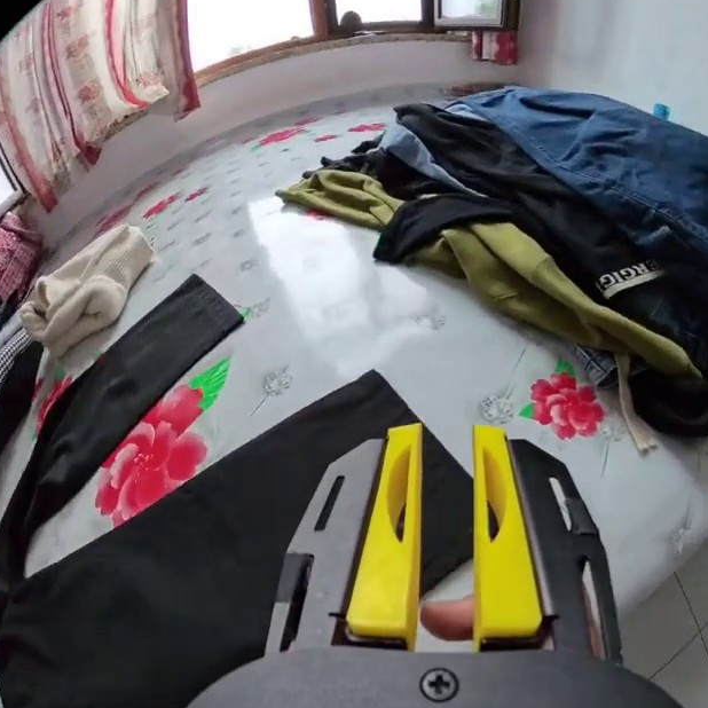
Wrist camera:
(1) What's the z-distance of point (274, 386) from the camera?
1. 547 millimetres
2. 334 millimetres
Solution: 2
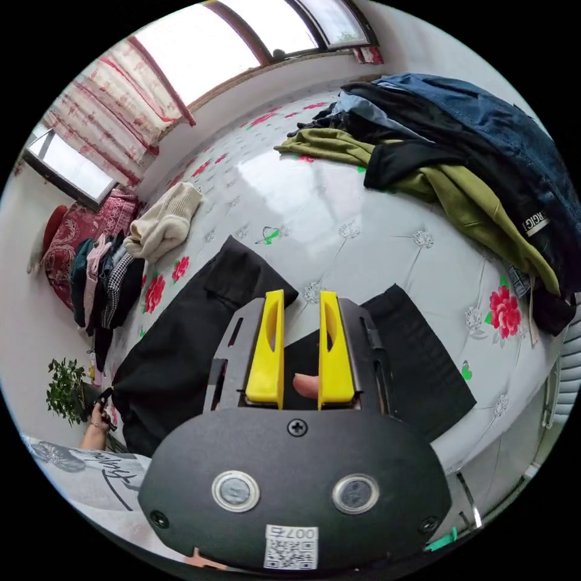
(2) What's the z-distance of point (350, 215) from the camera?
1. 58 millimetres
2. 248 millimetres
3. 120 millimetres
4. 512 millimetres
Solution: 2
